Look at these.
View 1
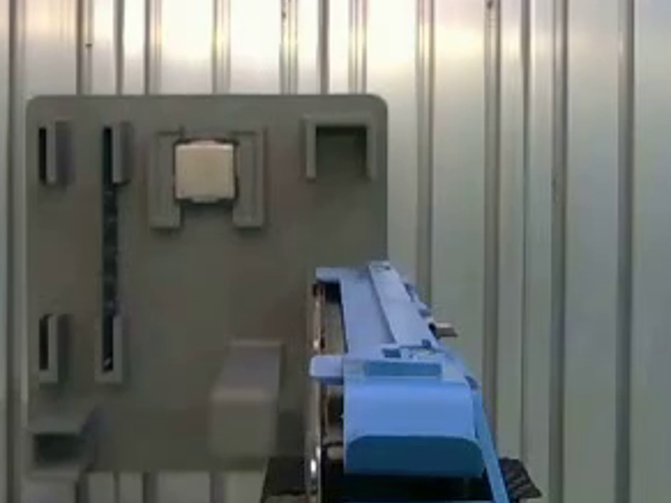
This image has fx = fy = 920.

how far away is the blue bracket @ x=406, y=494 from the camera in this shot The blue bracket @ x=406, y=494 sits about 13.1 cm away.
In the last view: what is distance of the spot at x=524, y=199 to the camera It's roughly 54.2 cm from the lens.
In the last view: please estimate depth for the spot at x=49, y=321 It's roughly 51.7 cm from the lens.
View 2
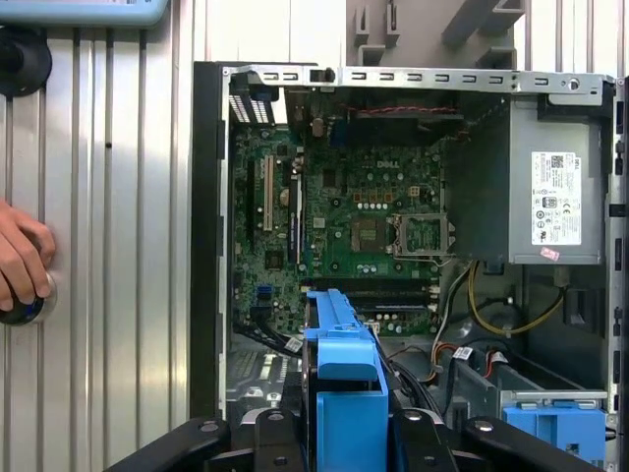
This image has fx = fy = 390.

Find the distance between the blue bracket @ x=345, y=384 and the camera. I'd estimate 12.3 cm.
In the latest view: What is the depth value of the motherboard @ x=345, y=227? Its depth is about 46.2 cm.
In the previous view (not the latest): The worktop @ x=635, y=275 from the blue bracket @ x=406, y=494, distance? Straight line: 45.0 cm.
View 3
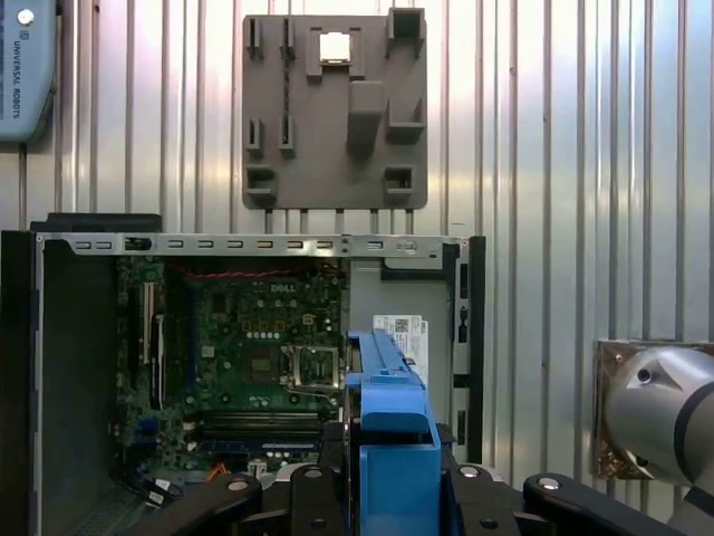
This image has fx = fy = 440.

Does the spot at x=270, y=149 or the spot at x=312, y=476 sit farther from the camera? Farther: the spot at x=270, y=149
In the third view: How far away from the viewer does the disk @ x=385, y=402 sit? Roughly 12.7 cm from the viewpoint.
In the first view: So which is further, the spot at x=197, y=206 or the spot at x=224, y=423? The more distant is the spot at x=197, y=206.
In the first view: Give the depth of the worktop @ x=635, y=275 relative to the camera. I'd estimate 54.8 cm.
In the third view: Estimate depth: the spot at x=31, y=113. Somewhere near 46.2 cm.
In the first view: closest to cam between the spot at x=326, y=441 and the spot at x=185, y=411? The nearer one is the spot at x=326, y=441.
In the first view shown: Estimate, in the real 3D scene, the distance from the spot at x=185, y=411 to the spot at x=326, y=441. Approximately 41.8 cm.
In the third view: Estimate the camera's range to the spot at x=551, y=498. 10.7 cm from the camera.
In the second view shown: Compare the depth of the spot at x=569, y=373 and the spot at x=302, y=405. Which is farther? The spot at x=569, y=373 is farther.
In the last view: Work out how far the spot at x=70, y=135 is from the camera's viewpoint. 49.9 cm.
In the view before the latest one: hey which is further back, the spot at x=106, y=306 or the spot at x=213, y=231 The spot at x=106, y=306.
